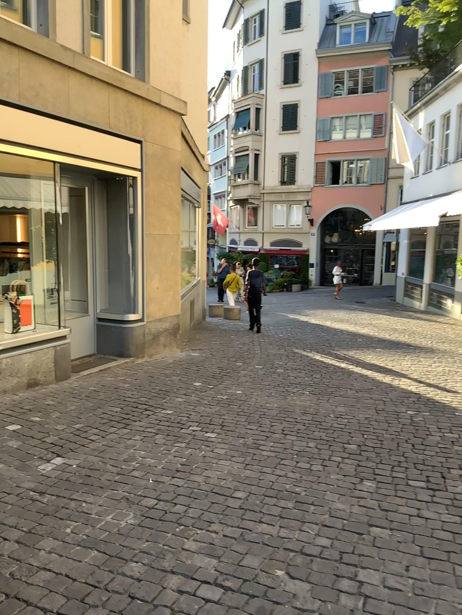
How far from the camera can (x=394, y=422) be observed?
14.5 ft

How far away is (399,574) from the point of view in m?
2.25

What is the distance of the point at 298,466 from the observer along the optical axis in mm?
3449

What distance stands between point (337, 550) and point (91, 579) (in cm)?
113

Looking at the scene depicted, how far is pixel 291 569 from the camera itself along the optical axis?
2.28 meters

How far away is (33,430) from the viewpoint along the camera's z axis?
4.00 meters

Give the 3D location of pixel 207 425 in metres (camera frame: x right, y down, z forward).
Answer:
(-0.19, 1.04, 4.27)

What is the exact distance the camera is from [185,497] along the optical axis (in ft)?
9.68

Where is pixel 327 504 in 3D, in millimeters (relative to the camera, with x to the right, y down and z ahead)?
(551, 1157, 2896)

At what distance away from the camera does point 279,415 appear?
459cm

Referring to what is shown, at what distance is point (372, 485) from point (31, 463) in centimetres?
222

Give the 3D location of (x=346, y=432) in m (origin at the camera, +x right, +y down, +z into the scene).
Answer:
(0.95, 1.08, 4.16)

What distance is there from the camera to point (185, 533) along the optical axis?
2.56 metres

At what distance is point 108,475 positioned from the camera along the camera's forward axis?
127 inches
